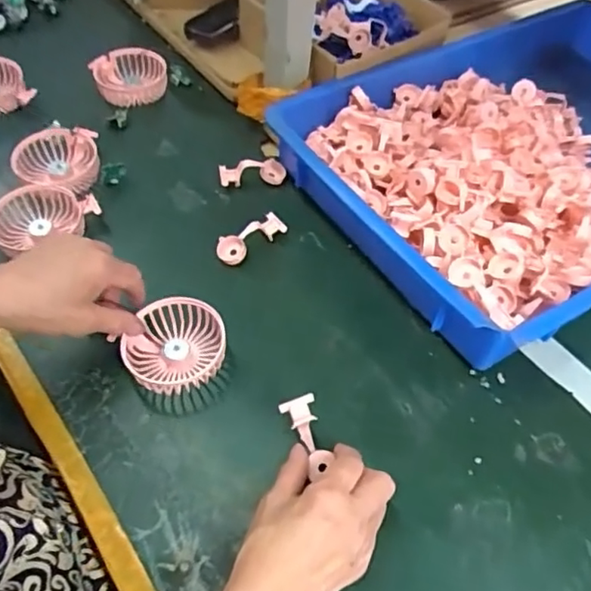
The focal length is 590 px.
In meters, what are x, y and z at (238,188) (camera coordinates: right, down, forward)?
(-0.064, -0.120, 0.662)

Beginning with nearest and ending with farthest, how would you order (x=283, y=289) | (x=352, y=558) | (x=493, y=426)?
(x=352, y=558)
(x=493, y=426)
(x=283, y=289)

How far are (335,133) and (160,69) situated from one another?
0.264 metres

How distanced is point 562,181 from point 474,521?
0.359m

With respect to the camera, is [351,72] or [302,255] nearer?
[302,255]

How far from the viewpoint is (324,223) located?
637 mm

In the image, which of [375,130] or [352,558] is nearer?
[352,558]

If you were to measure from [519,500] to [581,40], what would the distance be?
2.129 ft

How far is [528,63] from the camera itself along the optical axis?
810 mm

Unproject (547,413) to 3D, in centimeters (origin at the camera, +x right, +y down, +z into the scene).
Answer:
(22.1, 10.4, 51.8)

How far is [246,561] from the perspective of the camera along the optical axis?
0.387 m

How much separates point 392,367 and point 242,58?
469 millimetres

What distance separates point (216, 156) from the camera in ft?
2.225

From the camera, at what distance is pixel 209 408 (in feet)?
1.701

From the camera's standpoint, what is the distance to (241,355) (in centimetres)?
55.3

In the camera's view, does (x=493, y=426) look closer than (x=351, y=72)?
Yes

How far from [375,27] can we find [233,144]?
0.790ft

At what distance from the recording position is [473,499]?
0.473m

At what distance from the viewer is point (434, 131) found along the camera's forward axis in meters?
0.699

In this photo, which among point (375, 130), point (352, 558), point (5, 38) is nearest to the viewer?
point (352, 558)

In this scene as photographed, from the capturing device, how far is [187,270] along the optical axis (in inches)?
23.36

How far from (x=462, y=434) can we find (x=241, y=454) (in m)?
0.189

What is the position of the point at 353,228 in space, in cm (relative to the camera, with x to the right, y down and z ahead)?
(5.8, -6.7, 58.8)
